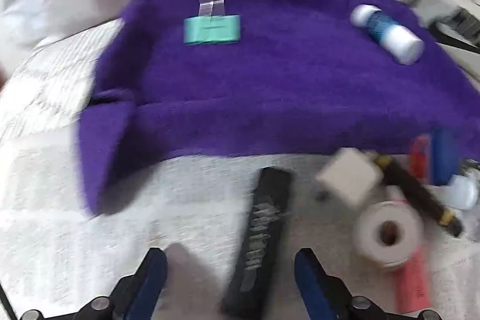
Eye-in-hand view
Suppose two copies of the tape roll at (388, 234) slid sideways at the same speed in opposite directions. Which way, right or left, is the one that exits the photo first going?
right
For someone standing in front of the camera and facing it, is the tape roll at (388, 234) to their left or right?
left
